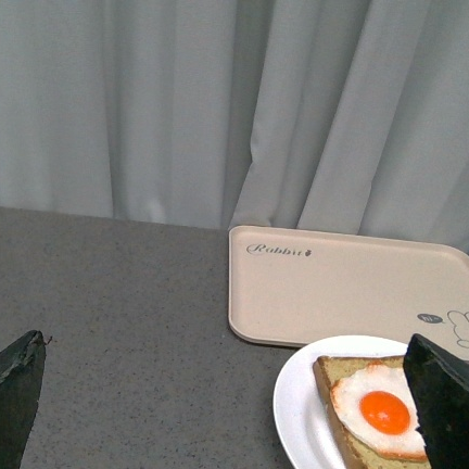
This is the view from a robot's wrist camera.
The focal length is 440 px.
1. Figure out whether the plate at 307,442 lies left or right of the hand. Reply in plain English.
With the gripper as reference, the plate at 307,442 sits to the right.
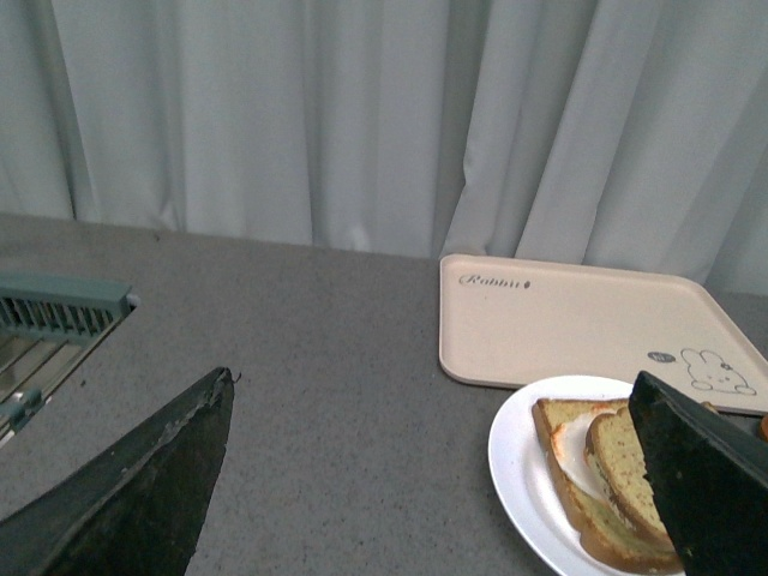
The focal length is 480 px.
2. Figure out whether the plate at 526,492 lies left or right of the hand. Reply in plain English.
With the gripper as reference, the plate at 526,492 sits to the right.
